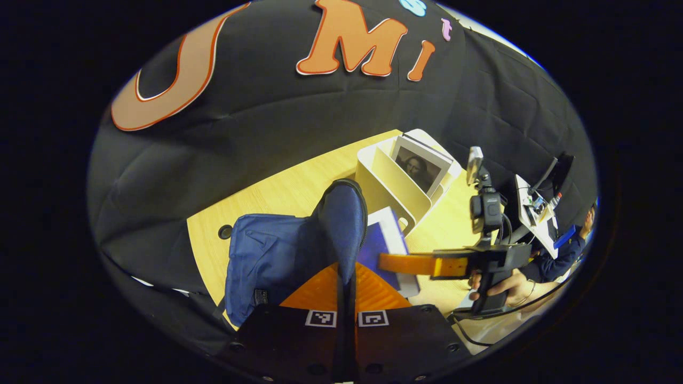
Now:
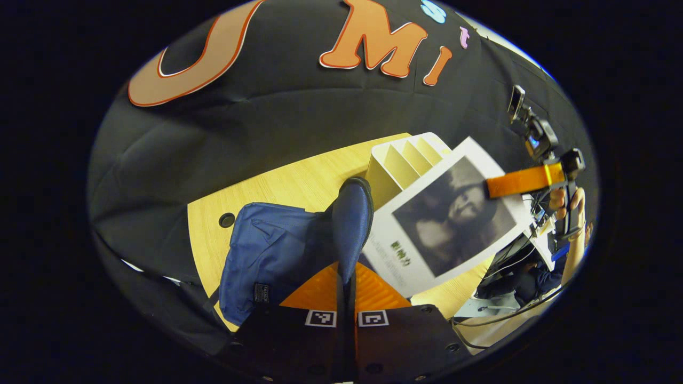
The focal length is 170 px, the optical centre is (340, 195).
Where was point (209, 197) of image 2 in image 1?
[206, 211]
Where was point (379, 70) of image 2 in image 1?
[359, 71]
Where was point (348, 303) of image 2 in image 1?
on the gripper
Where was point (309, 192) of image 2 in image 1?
[300, 197]
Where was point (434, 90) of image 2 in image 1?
[419, 85]
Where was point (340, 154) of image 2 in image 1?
[329, 157]
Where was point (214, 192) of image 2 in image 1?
[210, 205]
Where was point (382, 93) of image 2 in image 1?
[366, 93]
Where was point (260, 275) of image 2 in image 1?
[258, 281]
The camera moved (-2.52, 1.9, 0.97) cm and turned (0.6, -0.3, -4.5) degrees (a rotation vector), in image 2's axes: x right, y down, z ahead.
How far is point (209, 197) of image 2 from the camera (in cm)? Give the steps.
In image 1: (206, 211)
Lens distortion: too large to triangulate
Depth by eye ≈ 46.8 cm
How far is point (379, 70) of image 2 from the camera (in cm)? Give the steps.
In image 1: (359, 71)
Lens distortion: too large to triangulate
Depth by eye ≈ 37.8 cm
